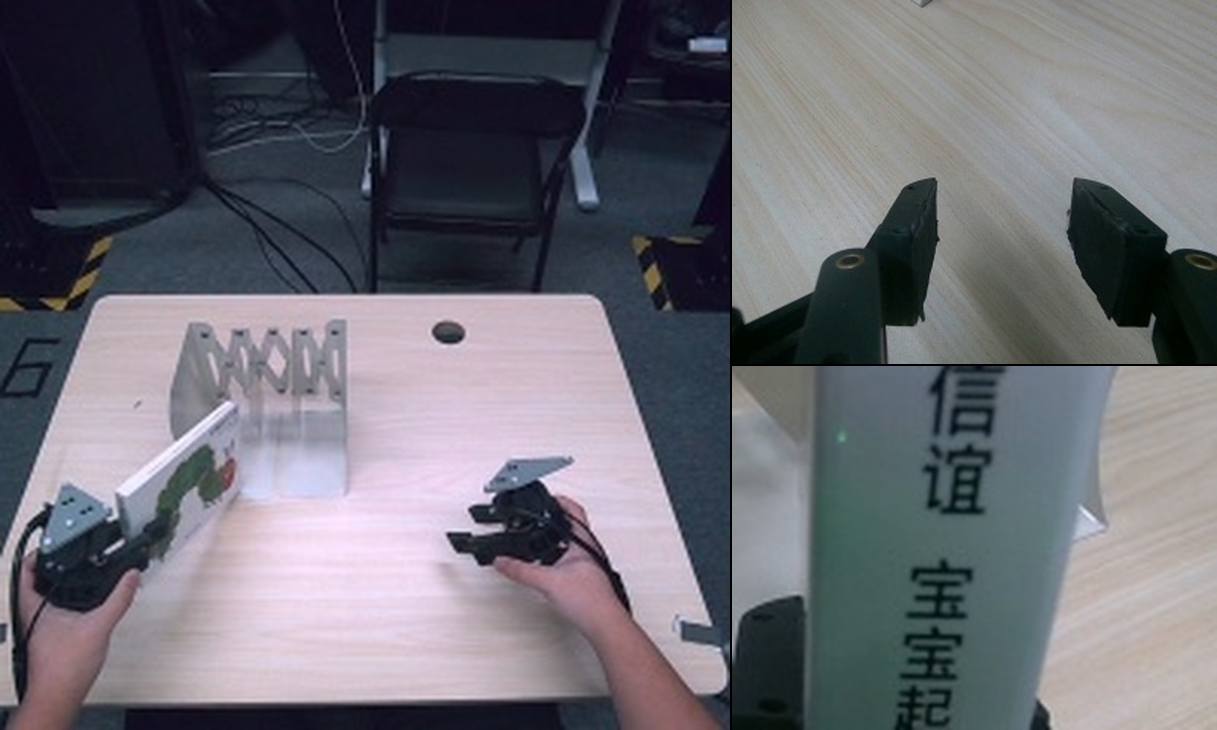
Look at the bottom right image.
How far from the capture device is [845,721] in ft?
0.198

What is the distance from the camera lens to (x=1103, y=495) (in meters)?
0.340

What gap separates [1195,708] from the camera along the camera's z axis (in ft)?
0.858

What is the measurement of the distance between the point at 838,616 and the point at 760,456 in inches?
10.40

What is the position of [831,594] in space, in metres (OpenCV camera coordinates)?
(-0.011, 0.004, 0.055)

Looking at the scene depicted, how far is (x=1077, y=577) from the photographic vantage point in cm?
29.6

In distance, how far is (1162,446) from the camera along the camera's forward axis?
1.249ft

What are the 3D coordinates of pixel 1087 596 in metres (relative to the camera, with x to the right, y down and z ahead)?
(0.041, 0.019, 0.289)

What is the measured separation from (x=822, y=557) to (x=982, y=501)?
0.013 meters

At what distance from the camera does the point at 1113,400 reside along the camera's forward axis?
404 millimetres

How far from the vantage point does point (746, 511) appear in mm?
276

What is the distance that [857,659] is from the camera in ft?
0.190

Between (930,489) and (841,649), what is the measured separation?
15 millimetres

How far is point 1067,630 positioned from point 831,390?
0.233m

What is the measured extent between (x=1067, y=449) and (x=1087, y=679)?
21.4 centimetres

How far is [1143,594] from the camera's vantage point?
0.977 ft

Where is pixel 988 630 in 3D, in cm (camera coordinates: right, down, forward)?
(0.1, 0.7, 5.9)
